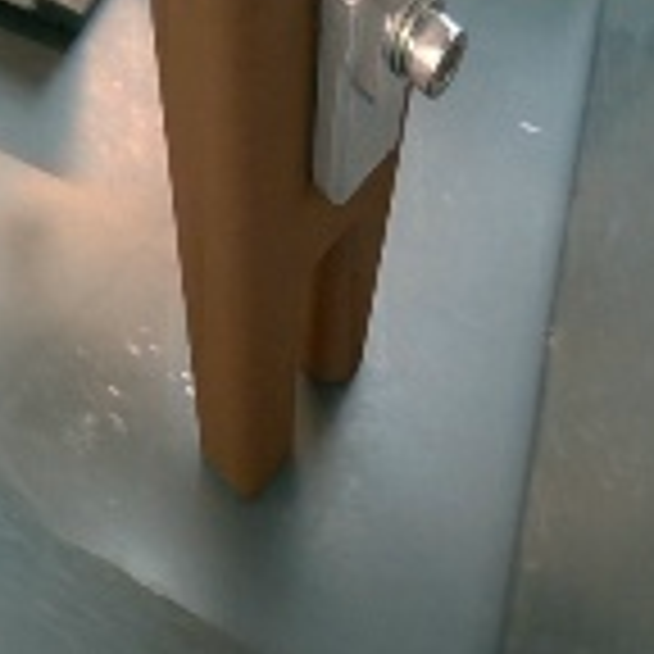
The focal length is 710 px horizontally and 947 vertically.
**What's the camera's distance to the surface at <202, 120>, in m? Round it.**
0.12m.

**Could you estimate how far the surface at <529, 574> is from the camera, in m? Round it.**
0.21m.

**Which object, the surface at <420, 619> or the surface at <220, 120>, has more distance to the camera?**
The surface at <420, 619>.

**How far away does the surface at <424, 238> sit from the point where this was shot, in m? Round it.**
0.27m.

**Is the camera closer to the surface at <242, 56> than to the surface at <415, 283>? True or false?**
True.

